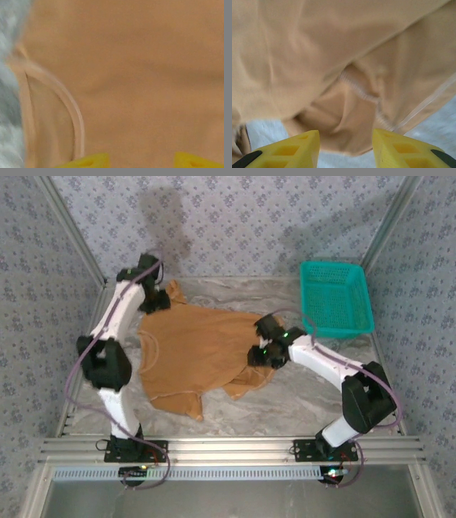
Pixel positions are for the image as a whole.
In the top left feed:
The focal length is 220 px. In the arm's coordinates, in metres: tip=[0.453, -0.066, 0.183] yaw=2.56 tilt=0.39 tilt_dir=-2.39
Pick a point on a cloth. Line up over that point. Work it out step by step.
Cloth: at (168, 59)
Spot straight below the gripper: (127, 103)
Error right in the image ≈ 0.047 m
Error up in the image ≈ 0.050 m
Image right, in the arm's axes = (cos(yaw), sin(yaw)) = (cos(2.56), sin(2.56)) = (-0.836, 0.549)
Image up, in the arm's axes = (-sin(yaw), cos(yaw)) = (-0.549, -0.836)
Move = error right × image right + error up × image up = 0.047 × (-0.836, 0.549) + 0.050 × (-0.549, -0.836) = (-0.067, -0.016) m
Target = tip + move = (0.453, -0.066) + (-0.067, -0.016) = (0.386, -0.082) m
Length of the move = √((-0.067)² + (-0.016)²) = 0.069 m
Already lined up (within 0.02 m)? 0.069 ≥ 0.02, so no
